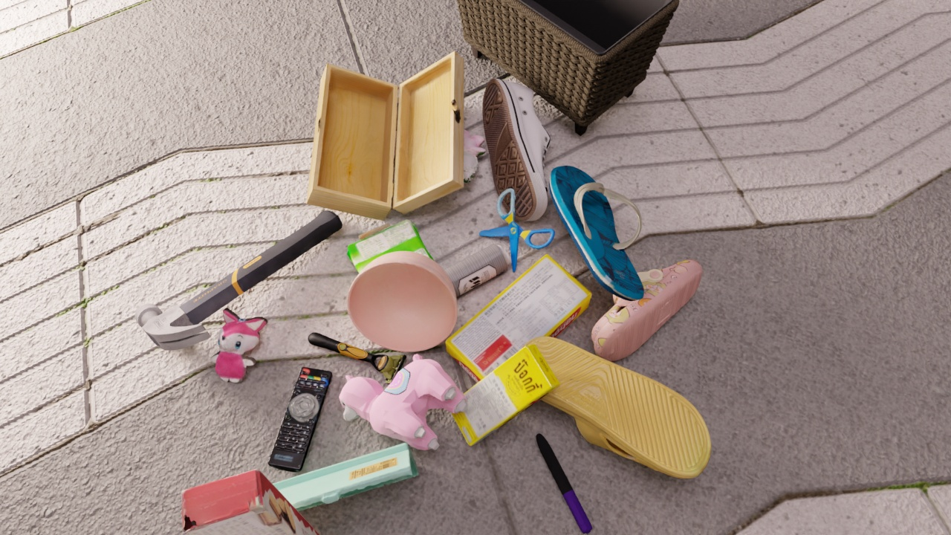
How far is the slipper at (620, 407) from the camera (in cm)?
87.0
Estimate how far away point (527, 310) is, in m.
0.928
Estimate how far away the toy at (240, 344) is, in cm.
94.8
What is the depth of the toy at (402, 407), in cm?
87.7
